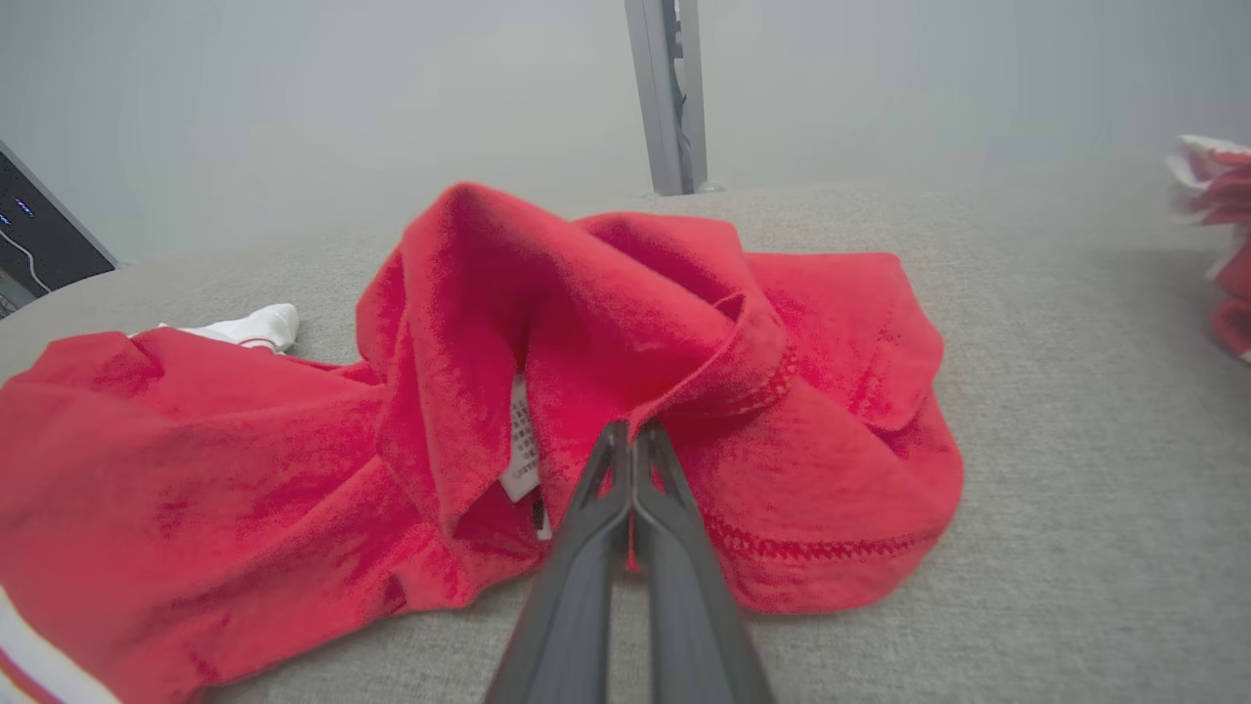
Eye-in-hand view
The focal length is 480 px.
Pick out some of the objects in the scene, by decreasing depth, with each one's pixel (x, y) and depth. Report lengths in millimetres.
1. metal post: [693, 113]; 538 mm
2. metal post: [653, 63]; 505 mm

